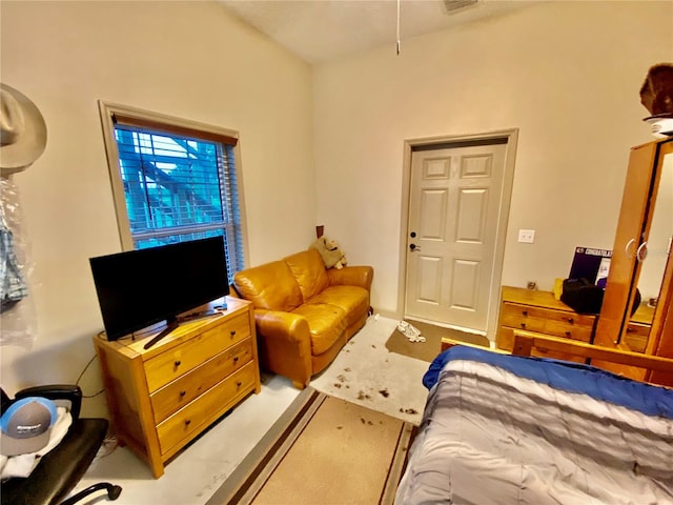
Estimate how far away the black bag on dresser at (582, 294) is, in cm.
216.4
